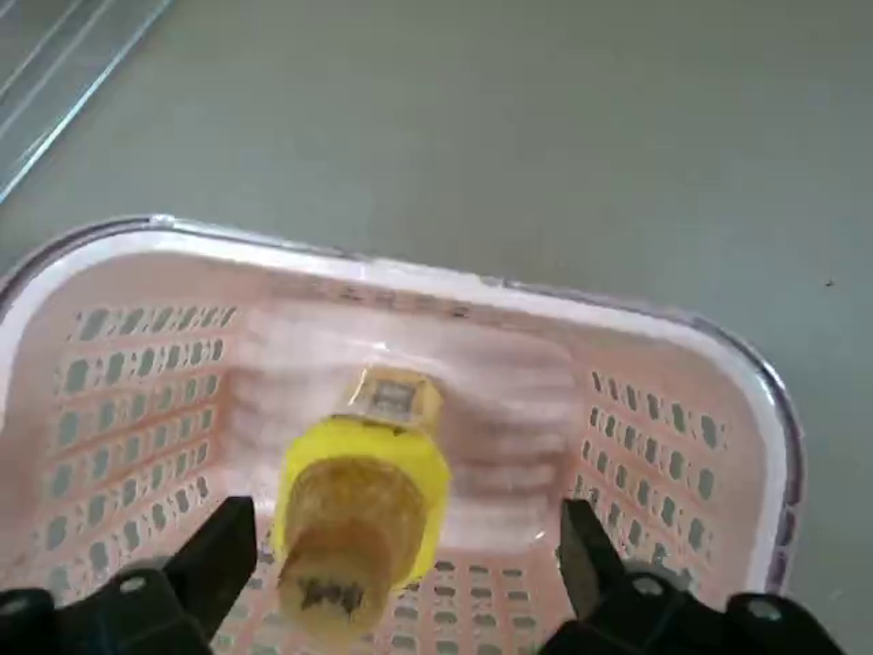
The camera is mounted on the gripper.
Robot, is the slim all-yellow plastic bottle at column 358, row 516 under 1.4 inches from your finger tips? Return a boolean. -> True
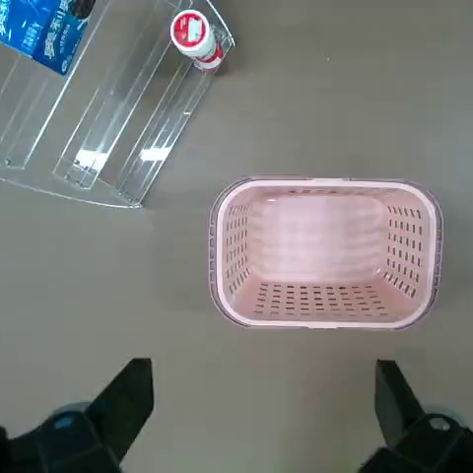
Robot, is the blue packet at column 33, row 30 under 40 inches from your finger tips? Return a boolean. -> True
